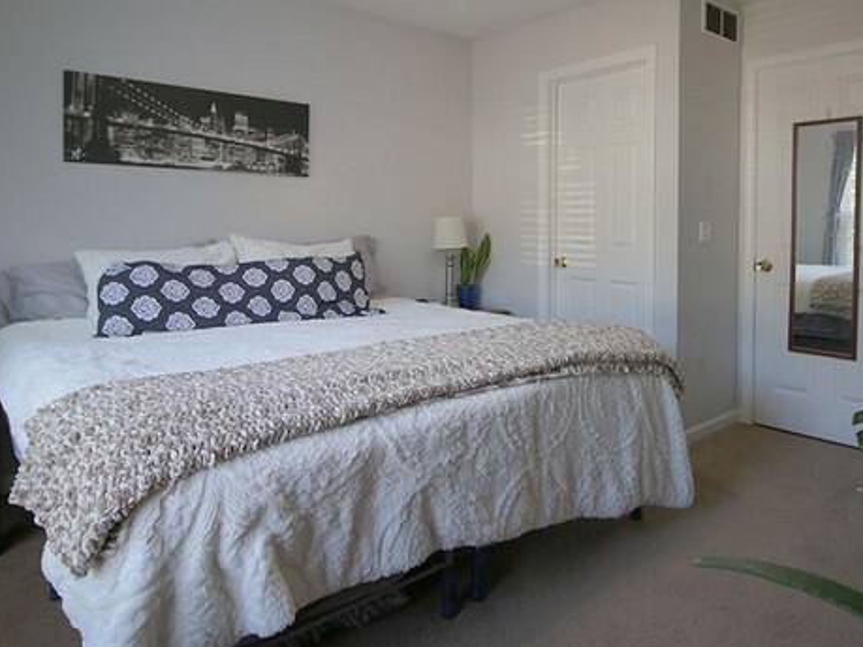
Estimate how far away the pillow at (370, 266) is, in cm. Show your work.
Endpoints: (364, 234), (379, 297)
Physical span ≈ 38.3 cm
Span in pixels = √((379 - 364)² + (297 - 234)²) = 65 px
Focal length ≈ 600 px
Depth = focal length · physical span / span in pixels = 600 · 38.3 / 65 = 353.5 cm
